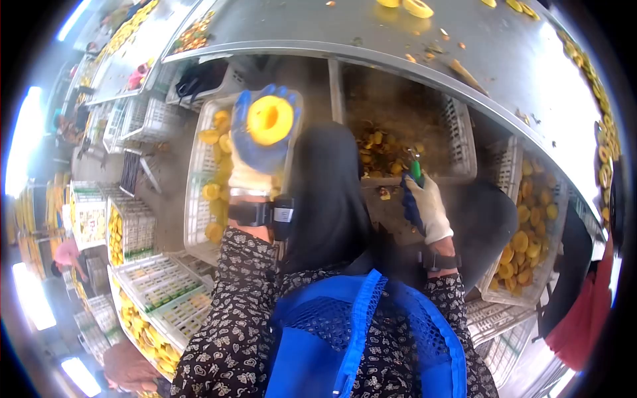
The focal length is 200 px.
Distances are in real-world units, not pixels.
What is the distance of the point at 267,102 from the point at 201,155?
450 mm

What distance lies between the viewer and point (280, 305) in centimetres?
28.7

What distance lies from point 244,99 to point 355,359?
1.105ft

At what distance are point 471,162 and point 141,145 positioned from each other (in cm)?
179.0

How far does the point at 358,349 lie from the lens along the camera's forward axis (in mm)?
132

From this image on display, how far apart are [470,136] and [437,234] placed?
30.4cm

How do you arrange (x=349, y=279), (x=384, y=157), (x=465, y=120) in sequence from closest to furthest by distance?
(x=349, y=279) < (x=465, y=120) < (x=384, y=157)

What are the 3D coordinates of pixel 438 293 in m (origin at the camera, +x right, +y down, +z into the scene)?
(0.197, 0.142, 0.266)

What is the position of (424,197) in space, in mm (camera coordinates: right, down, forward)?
(180, -14, 306)

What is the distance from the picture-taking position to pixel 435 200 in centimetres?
29.8

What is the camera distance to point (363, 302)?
0.655ft

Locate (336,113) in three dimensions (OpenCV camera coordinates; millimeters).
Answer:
(48, -222, 453)

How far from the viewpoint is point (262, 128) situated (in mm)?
272

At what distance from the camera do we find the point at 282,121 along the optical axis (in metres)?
0.272

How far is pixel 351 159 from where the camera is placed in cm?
32.6

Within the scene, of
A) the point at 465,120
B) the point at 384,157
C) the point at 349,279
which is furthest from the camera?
the point at 384,157

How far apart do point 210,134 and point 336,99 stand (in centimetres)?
42.8

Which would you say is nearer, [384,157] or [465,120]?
[465,120]

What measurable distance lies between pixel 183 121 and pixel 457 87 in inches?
46.74

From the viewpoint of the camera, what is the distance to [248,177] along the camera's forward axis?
10.81 inches

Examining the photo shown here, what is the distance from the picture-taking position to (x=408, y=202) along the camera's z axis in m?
0.337
